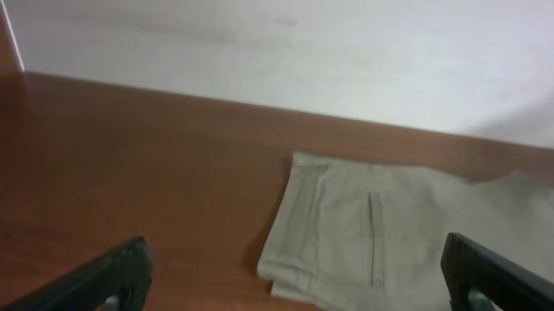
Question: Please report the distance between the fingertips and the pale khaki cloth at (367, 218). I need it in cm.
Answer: 29.9

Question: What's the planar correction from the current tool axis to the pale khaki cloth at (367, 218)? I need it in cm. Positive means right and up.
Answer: 8.4, -17.6

